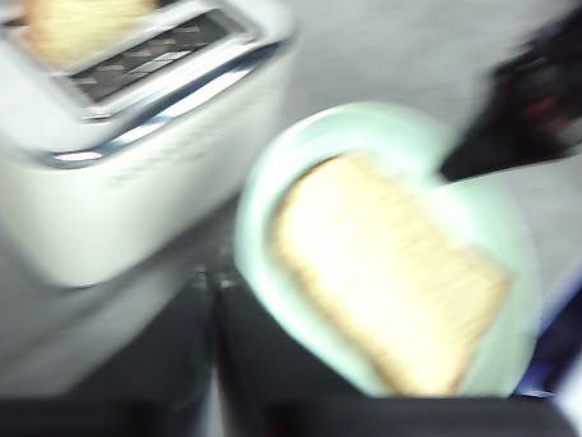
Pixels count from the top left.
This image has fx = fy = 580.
Which side, left or right, should the arm veer to deliberately nudge the toaster?

left

In a left-to-right scan of the image, is the toaster met before or after the midpoint?

before

